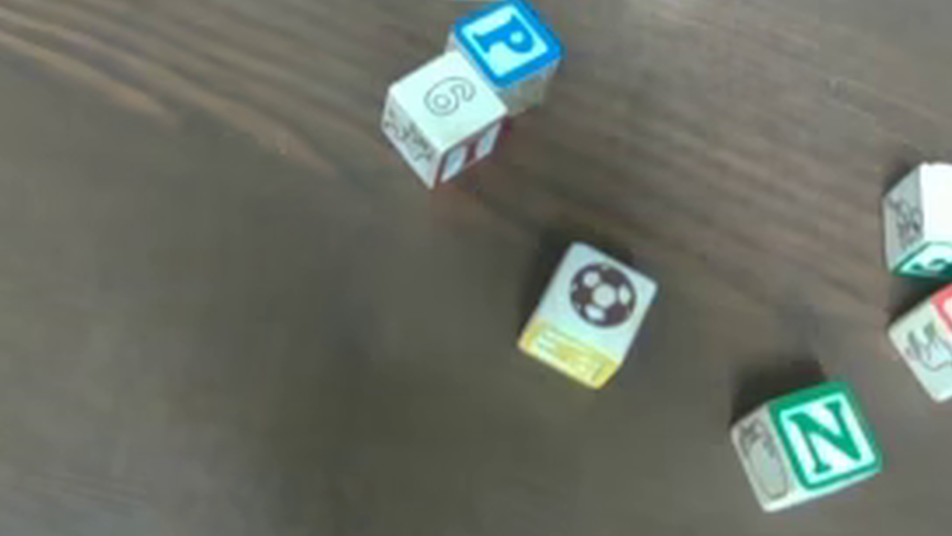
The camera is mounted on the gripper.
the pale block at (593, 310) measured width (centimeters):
3.0
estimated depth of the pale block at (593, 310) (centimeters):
35.4
